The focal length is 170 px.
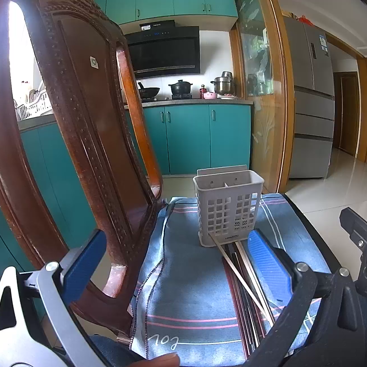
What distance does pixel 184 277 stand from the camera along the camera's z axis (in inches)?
11.95

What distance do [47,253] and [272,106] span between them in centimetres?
152.8

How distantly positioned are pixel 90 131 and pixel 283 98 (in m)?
1.28

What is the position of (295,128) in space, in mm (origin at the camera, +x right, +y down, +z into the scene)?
(1086, -532, 1376)

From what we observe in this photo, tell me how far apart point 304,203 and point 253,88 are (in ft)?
3.86

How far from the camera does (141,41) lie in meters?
1.50

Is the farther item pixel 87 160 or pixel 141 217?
pixel 141 217

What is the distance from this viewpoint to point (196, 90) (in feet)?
5.99

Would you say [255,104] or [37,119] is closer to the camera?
[37,119]

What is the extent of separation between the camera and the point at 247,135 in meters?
1.55

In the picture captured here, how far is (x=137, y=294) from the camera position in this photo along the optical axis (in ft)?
0.84

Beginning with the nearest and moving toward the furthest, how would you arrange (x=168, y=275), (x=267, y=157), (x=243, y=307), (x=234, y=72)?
(x=243, y=307), (x=168, y=275), (x=267, y=157), (x=234, y=72)

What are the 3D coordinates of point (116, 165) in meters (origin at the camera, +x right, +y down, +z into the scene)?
(-0.113, -0.031, 0.278)

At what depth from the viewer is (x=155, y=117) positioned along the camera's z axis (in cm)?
157.9

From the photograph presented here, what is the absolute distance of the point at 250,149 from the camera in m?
1.70

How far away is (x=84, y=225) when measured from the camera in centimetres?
87.6

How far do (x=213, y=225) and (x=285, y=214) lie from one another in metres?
0.24
